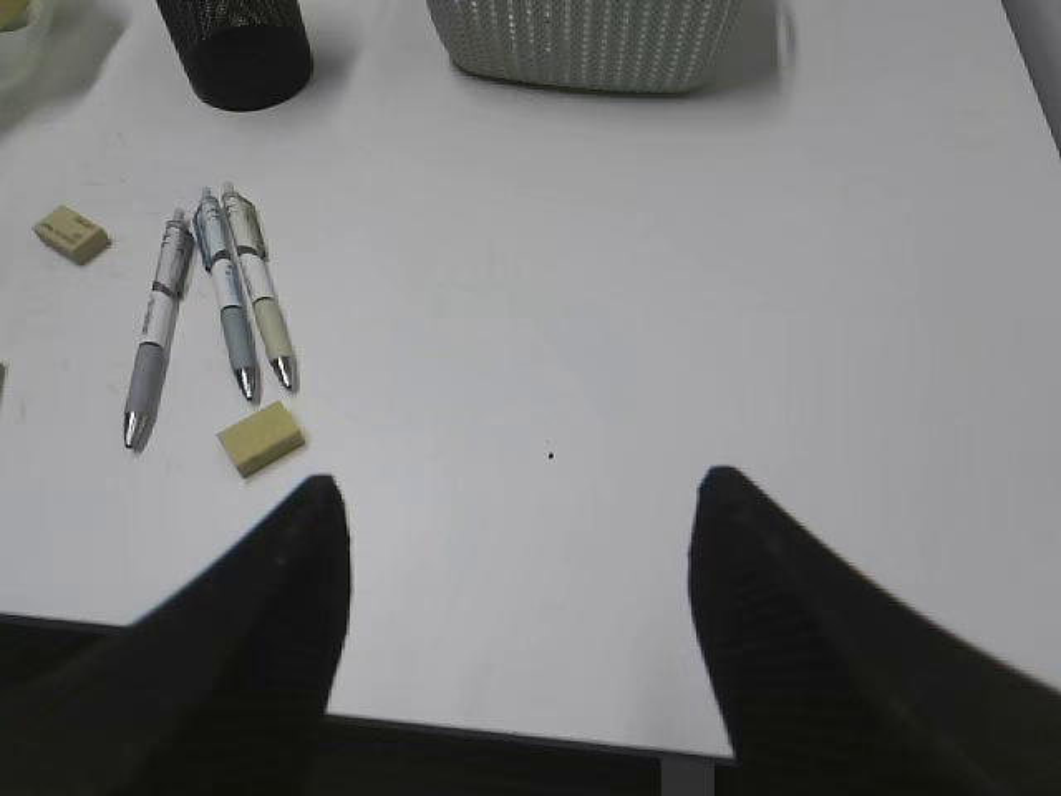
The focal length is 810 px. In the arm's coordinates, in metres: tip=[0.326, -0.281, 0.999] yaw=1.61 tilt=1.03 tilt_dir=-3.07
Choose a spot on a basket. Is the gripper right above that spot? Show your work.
Basket: pixel (594, 45)
Going straight down, the gripper lands at: (555, 773)
Error right in the image ~ 0.037 m
Error up in the image ~ 0.355 m
Image right, in the arm's axes = (cos(yaw), sin(yaw)) = (cos(1.61), sin(1.61)) = (-0.039, 0.999)
Image up, in the arm's axes = (-sin(yaw), cos(yaw)) = (-0.999, -0.039)
Move = error right * image right + error up * image up = 0.037 * (-0.039, 0.999) + 0.355 * (-0.999, -0.039) = (-0.356, 0.023) m
Target = tip + move = (0.326, -0.281) + (-0.356, 0.023) = (-0.030, -0.258) m
Length of the move = sqrt((-0.356)**2 + 0.023**2) = 0.357 m
Lined up (within 0.02 m)? 0.357 >= 0.02, so no
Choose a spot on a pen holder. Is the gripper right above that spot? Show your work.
Pen holder: pixel (244, 53)
Going straight down, the gripper lands at: (555, 773)
Error right in the image ~ -0.155 m
Error up in the image ~ 0.353 m
Image right, in the arm's axes = (cos(yaw), sin(yaw)) = (cos(1.61), sin(1.61)) = (-0.039, 0.999)
Image up, in the arm's axes = (-sin(yaw), cos(yaw)) = (-0.999, -0.039)
Move = error right * image right + error up * image up = -0.155 * (-0.039, 0.999) + 0.353 * (-0.999, -0.039) = (-0.347, -0.169) m
Target = tip + move = (0.326, -0.281) + (-0.347, -0.169) = (-0.021, -0.450) m
Length of the move = sqrt((-0.347)**2 + (-0.169)**2) = 0.386 m
Lined up (within 0.02 m)? 0.386 >= 0.02, so no
